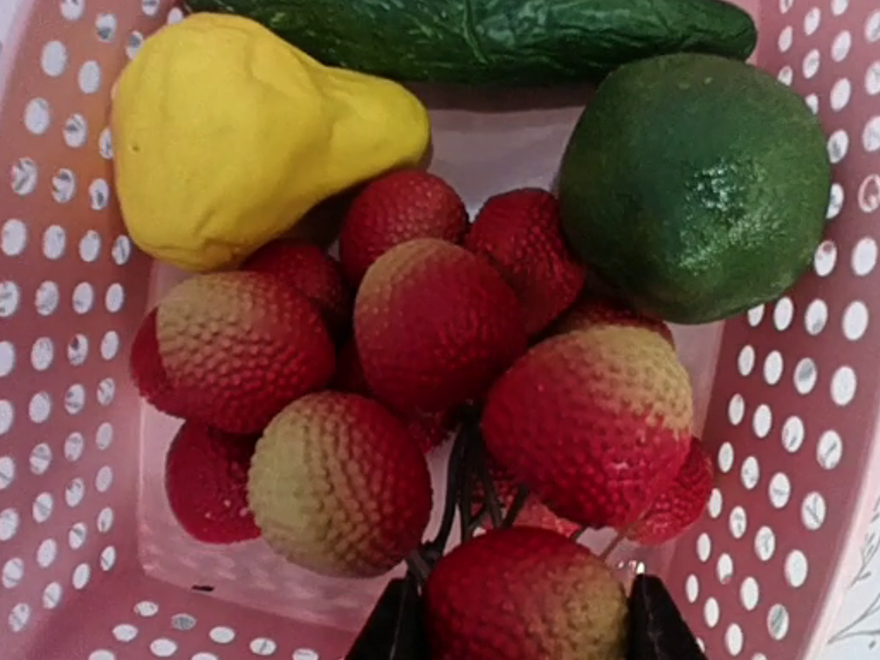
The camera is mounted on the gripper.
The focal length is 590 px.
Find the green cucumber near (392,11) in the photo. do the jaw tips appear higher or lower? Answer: lower
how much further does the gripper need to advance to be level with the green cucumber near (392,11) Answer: 9.1 centimetres
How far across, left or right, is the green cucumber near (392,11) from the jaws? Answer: 3.4 centimetres to the left
